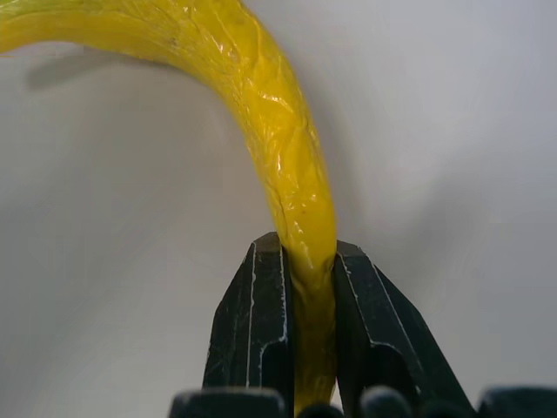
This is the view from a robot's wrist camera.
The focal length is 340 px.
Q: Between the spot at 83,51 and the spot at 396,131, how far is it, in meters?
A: about 0.112m
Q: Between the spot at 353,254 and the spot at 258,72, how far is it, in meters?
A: about 0.047m
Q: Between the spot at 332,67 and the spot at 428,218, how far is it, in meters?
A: about 0.059m
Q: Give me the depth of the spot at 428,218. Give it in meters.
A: about 0.111m
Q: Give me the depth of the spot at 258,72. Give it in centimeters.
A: about 7.8cm
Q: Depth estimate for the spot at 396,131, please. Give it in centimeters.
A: about 11.6cm
